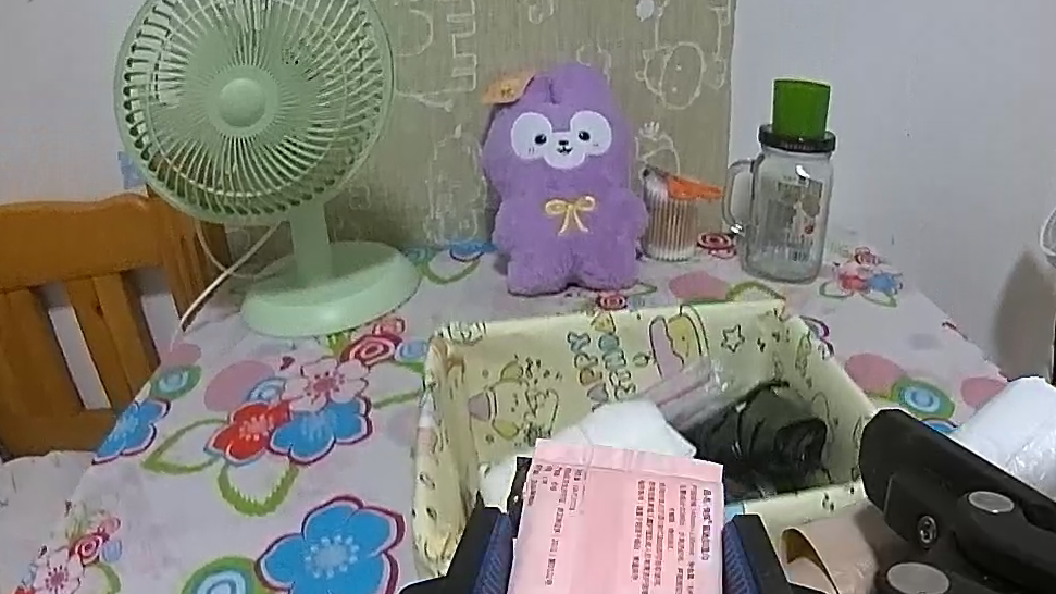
Which is further off, the green desk fan or the purple plush toy?
A: the green desk fan B: the purple plush toy
B
How far apart are the green lid seen at <799, 102> and the box seen at <497, 382> in real space, point to point?
A: 376 millimeters B: 758 millimeters
A
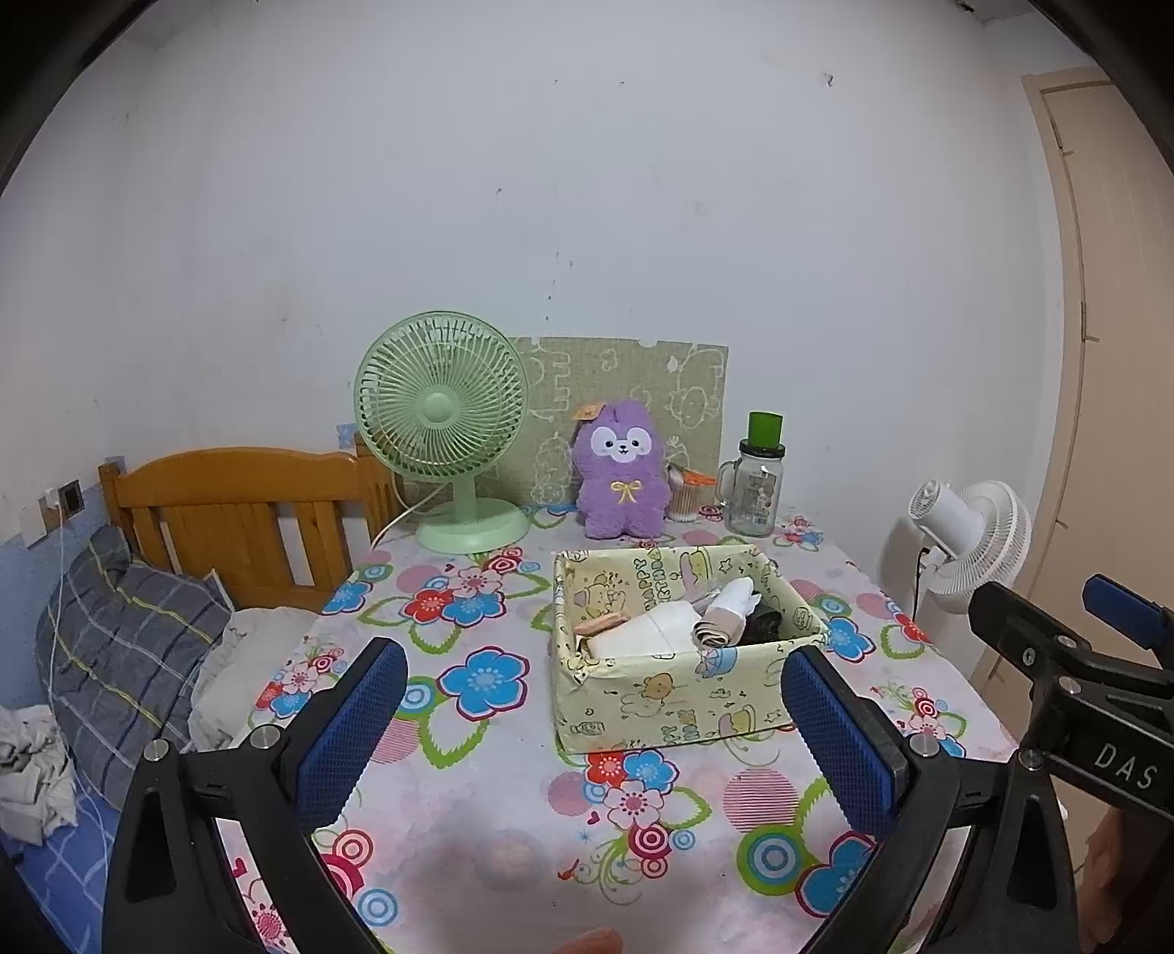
Which is further off, the box or the white cloth seen at <258, 641>?
A: the box B: the white cloth
B
How far apart are the green fan seen at <442, 389> and the box seen at <698, 693> in real space, point to point?
A: 408 millimeters B: 738 millimeters
A
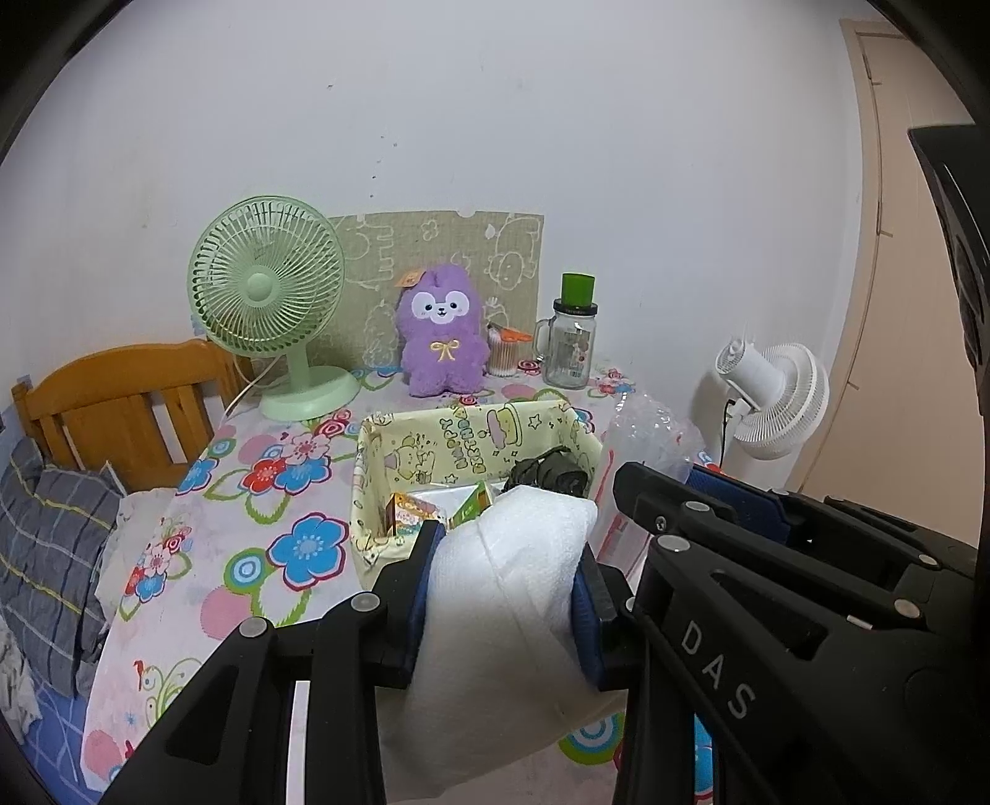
Which is further off, the purple plush toy or the green desk fan?
A: the purple plush toy B: the green desk fan
A
How far apart are the purple plush toy seen at <445, 353> and the yellow cartoon-print fabric box seen at <455, 445> in real space, point to point?
A: 94 millimeters B: 152 millimeters C: 245 millimeters D: 58 millimeters
C
